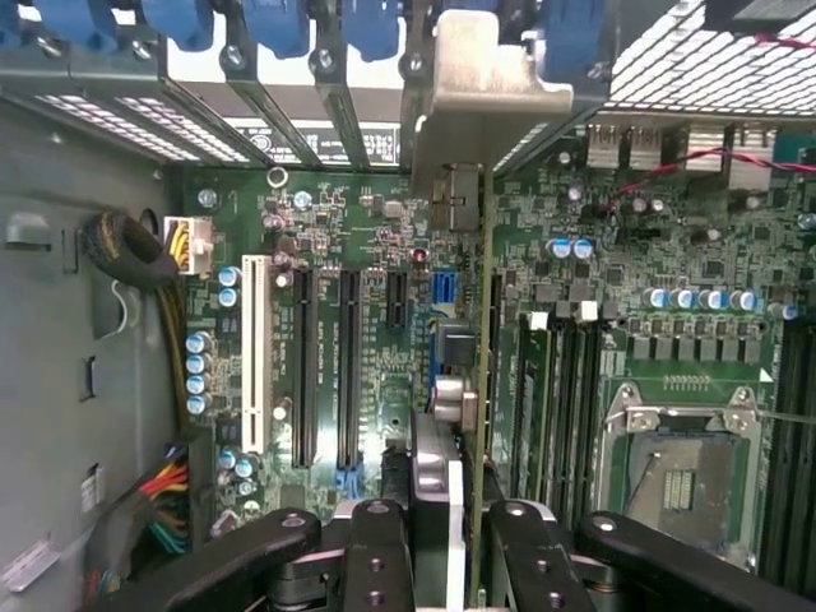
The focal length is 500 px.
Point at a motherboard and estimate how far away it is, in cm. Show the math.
Location: (627, 319)
Opposite edges: (188, 347), (778, 369)
Apparent size = √((778 − 188)² + (369 − 347)²) = 590 px
Physical size ≈ 26.9 cm
Depth = focal length × physical size ÷ apparent size = 500 × 26.9 ÷ 590 = 22.8 cm
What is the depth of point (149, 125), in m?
0.151
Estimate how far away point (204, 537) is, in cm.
21.9
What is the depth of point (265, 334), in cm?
21.7
